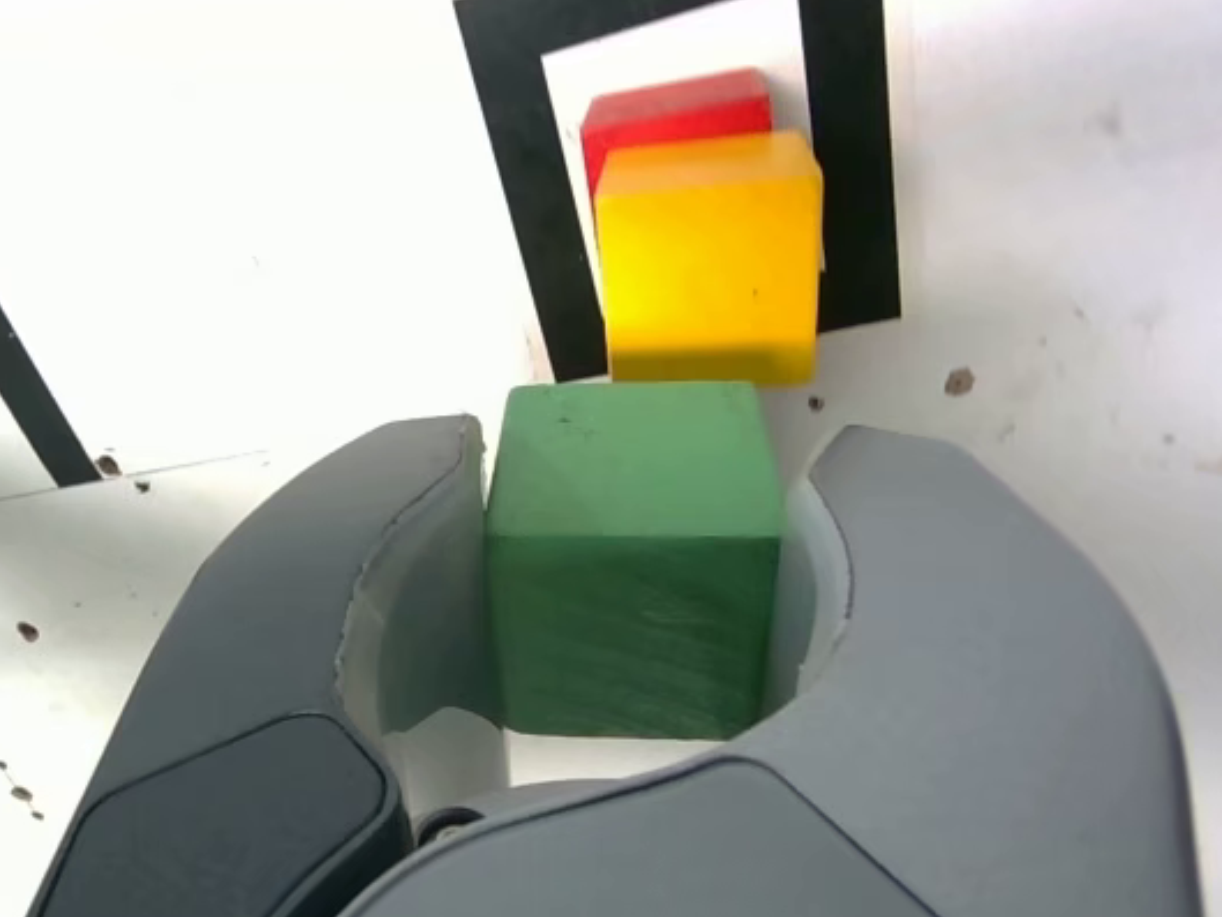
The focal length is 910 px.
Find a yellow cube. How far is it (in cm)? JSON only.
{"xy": [705, 225], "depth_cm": 16.1}
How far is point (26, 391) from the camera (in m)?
0.308
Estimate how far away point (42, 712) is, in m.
0.403
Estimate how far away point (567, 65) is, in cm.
22.5
